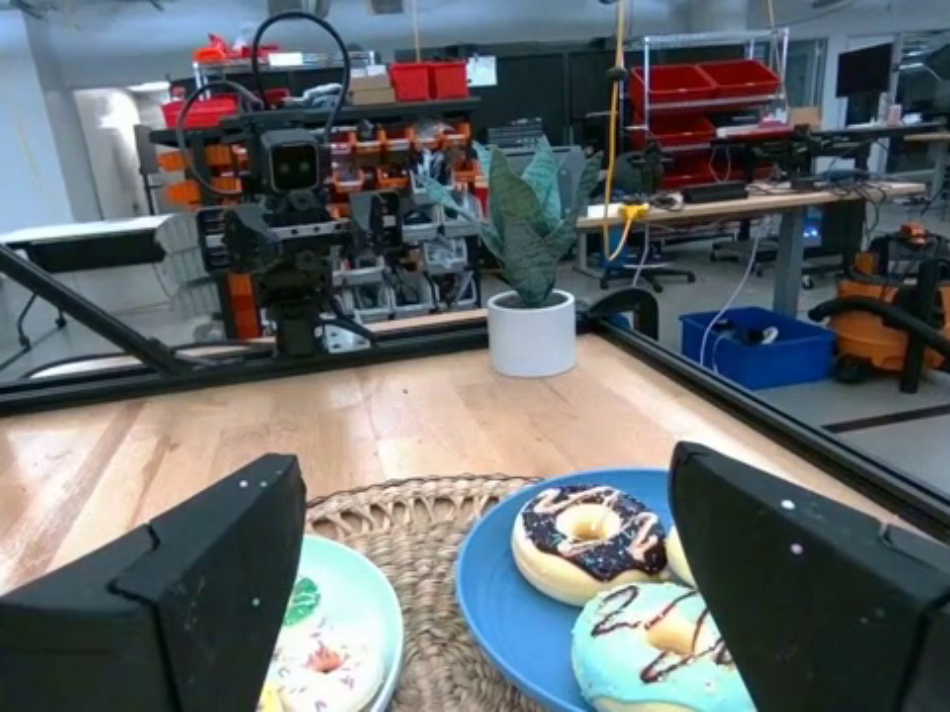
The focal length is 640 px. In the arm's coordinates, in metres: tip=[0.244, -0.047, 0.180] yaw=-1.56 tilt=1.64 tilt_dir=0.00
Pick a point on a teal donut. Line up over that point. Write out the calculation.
Teal donut: at (634, 675)
Spot straight below the gripper: below the picture
Gap right in the picture ≈ 0.056 m
Gap up in the picture ≈ 0.099 m
Picture right, in the arm's axes = (cos(yaw), sin(yaw)) = (cos(-1.56), sin(-1.56)) = (0.011, -1.000)
Picture up, in the arm's axes = (-sin(yaw), cos(yaw)) = (1.000, 0.011)
Move = gap right × picture right + gap up × picture up = 0.056 × (0.011, -1.000) + 0.099 × (1.000, 0.011) = (0.100, -0.055) m
Goal = tip + move = (0.244, -0.047) + (0.100, -0.055) = (0.344, -0.102) m
Distance to move = √(0.100² + (-0.055)²) = 0.114 m
Lined up to begin with (within 0.02 m)? 0.114 ≥ 0.02, so no
